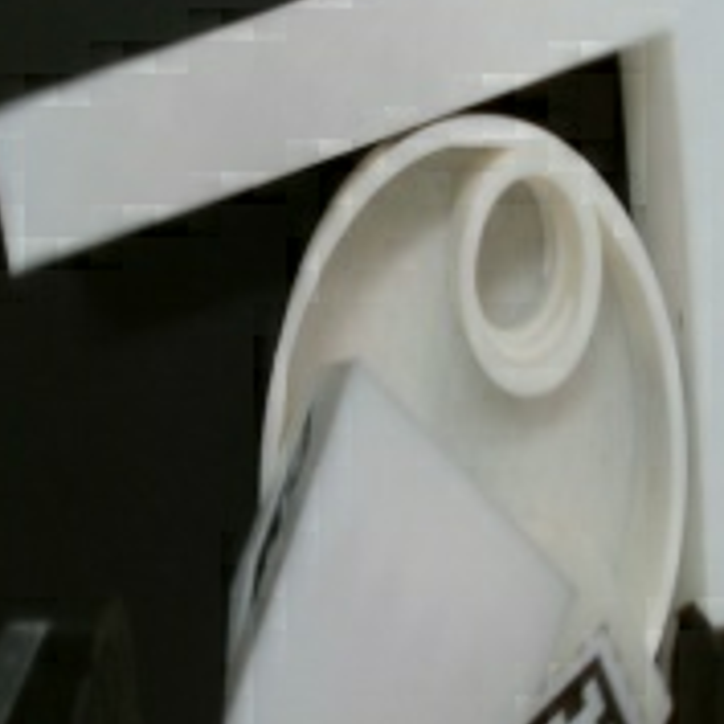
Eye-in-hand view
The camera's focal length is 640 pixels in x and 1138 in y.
Prompt: Tell me how far into the scene point [611, 120] sits, measured from the camera. I need it in inches. Tell me briefly.
Response: 6.8 inches.

Prompt: Tell me how far into the scene the seat at pixel [599, 402] sits, measured from the camera. I need it in inches. Tell me briefly.
Response: 6.7 inches.

Prompt: Tell me how far into the scene point [480, 259] sits, measured from the camera. I need it in inches. Tell me briefly.
Response: 6.7 inches.

Prompt: Tell me how far into the scene the white border rails at pixel [304, 83] sits, measured from the camera. I need it in inches. Tell me briefly.
Response: 5.6 inches.

Prompt: Tell me how far into the scene the tagged leg at pixel [386, 574] sits, measured from the camera. I need it in inches. Tell me briefly.
Response: 3.4 inches.

Prompt: Tell me how far into the scene point [648, 157] sits, measured from the camera. I need it in inches. Tell me briefly.
Response: 6.4 inches.

Prompt: So how far away from us is point [6, 14] in this picture, in inches? Tell me briefly.
Response: 6.6 inches from the camera.

